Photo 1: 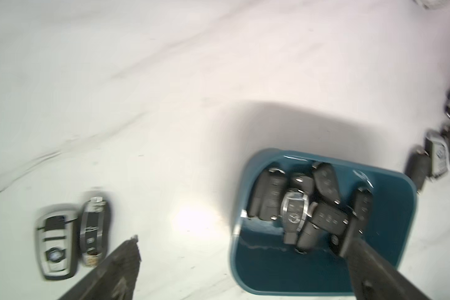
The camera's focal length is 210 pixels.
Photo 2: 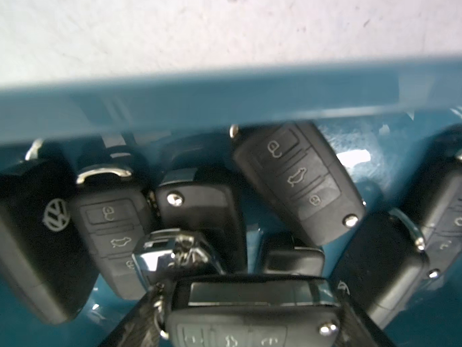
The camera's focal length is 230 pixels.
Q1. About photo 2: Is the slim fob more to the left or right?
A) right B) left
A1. B) left

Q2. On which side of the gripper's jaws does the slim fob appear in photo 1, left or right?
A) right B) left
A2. A) right

